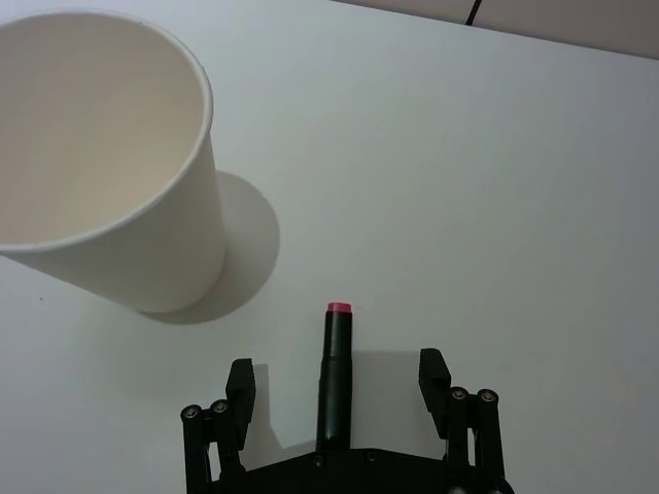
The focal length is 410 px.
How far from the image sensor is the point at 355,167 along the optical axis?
0.257m

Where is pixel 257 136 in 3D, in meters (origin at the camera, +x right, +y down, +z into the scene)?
(-0.044, -0.072, 0.261)

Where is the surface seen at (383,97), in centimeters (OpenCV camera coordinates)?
(3.9, -10.5, 28.1)

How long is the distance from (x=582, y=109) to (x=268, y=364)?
281 mm

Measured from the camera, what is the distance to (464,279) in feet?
0.765

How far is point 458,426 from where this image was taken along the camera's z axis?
0.439ft

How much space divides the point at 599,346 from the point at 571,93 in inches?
7.32

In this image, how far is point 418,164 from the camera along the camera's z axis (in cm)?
26.1

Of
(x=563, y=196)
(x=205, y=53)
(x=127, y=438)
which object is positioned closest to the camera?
(x=127, y=438)

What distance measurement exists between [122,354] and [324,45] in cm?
24.5

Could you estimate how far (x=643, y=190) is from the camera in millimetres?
268

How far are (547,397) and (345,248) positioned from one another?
5.24 inches

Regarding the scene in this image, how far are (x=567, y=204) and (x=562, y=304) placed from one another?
0.069 meters

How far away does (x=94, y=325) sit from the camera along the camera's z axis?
0.206 meters

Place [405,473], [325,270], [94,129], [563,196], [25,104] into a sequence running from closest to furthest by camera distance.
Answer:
1. [405,473]
2. [25,104]
3. [94,129]
4. [325,270]
5. [563,196]

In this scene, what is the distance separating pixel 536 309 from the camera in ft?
0.754

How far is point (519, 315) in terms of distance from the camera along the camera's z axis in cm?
22.7

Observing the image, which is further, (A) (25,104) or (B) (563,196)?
(B) (563,196)

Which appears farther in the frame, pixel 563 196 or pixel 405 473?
pixel 563 196

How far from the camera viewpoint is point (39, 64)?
136 millimetres

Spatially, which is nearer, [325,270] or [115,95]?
[115,95]

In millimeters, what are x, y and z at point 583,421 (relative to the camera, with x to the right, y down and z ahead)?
(133, 90, 208)

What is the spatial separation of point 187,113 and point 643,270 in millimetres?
271
